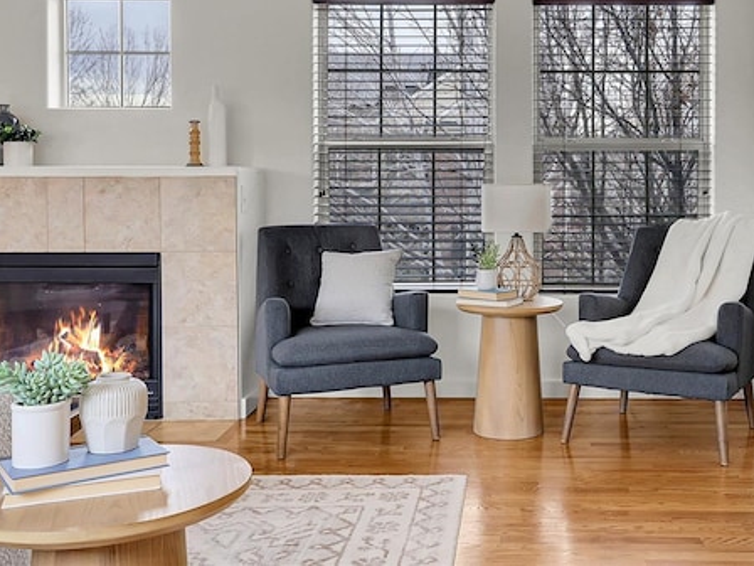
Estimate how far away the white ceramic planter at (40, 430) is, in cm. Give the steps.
Endpoints: (41, 404), (41, 468)
Physical span ≈ 13.0 cm
Span in pixels = 468 − 404 = 64 px
Focal length ≈ 890 px
Distance from the camera = focal length × physical span / span in pixels = 890 × 13.0 / 64 = 180.8 cm
